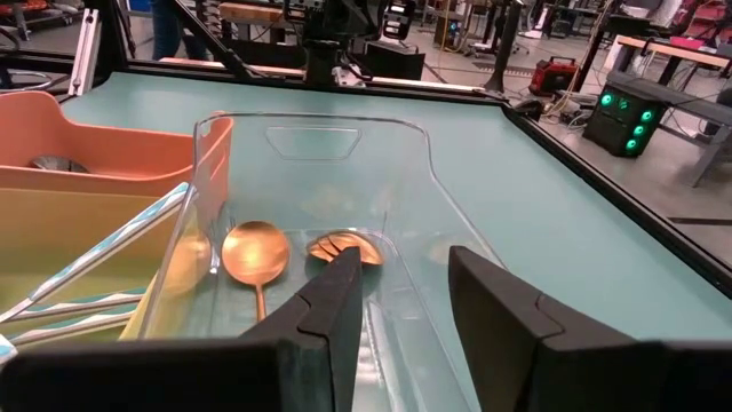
Question: Distance from the jaw tips to the orange tray seen at (135, 160) along the approach axis?
Answer: 271mm ahead.

Question: Where is the orange tray seen at (135, 160) left-right relative to the gripper fingers, and how far?
Answer: Should be 242mm left.

Question: Horizontal alignment with the blue-and-white diamond-patterned handle seen at (164, 207) requires moving which way, left or right?
Answer: Going by the photo, left.

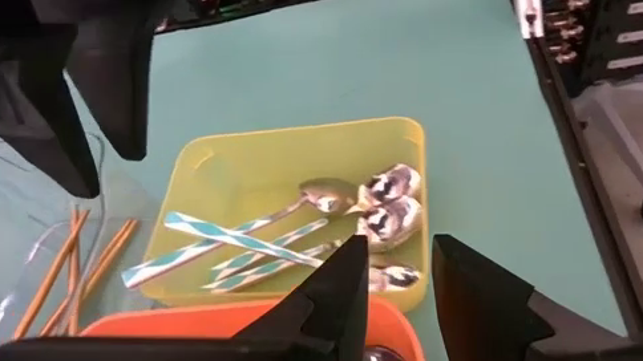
Question: Distance from the jaw tips to the slim shiny utensil seen at (330, 193) along the approach axis?
Answer: 206mm ahead.

Question: Where is the slim shiny utensil seen at (330, 193) left-right relative to the gripper fingers, and how far?
Answer: Should be 32mm left.

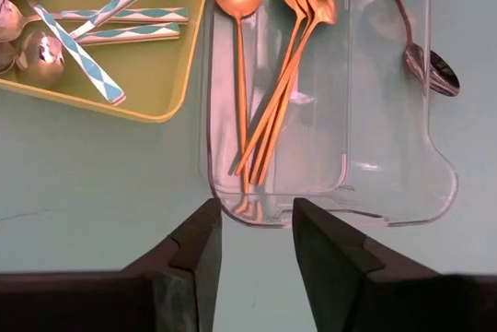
Question: Distance from the jaw tips to the yellow tray seen at (148, 65) along the approach axis?
Answer: 168mm ahead.

Question: Where is the shiny silver spoon seen at (444, 84) left-right relative to the gripper fingers, and how far?
Answer: Should be 223mm right.

